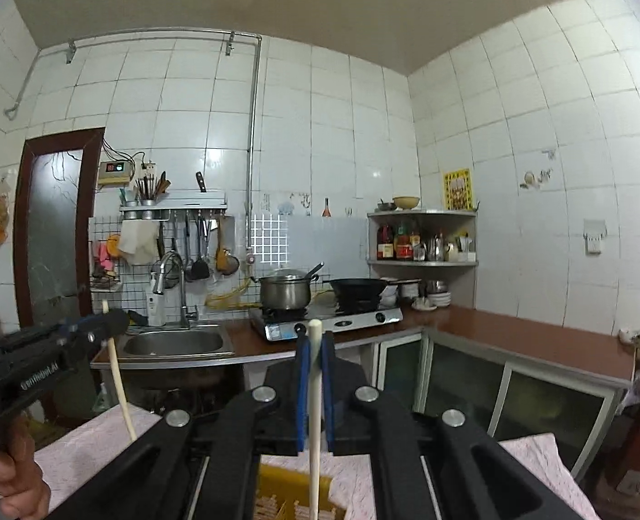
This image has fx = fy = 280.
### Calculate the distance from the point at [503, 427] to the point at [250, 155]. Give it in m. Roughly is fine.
My estimate is 1.9m.

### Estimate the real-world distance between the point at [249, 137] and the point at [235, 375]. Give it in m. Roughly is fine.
I get 1.3m.

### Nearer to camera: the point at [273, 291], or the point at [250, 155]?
The nearer one is the point at [273, 291].

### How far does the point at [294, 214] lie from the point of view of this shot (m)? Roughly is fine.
Looks like 1.7m.

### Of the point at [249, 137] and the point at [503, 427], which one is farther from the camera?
It's the point at [249, 137].

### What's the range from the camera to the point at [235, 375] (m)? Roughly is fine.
Roughly 1.1m.

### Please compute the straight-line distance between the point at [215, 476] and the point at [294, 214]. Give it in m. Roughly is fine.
Somewhere around 1.7m.

